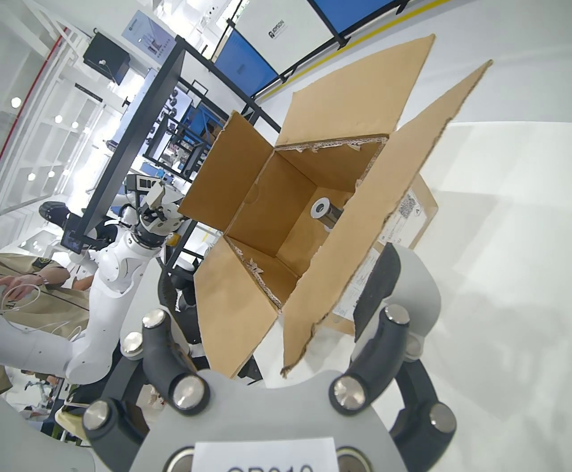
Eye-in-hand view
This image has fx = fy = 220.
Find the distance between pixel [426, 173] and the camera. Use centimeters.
35.0 cm
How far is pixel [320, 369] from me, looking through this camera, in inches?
13.7 in
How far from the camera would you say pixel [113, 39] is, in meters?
2.723 m
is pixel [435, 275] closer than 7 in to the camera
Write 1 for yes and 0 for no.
0
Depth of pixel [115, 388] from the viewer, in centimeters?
6.4 cm
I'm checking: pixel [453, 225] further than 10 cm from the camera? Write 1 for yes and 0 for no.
1
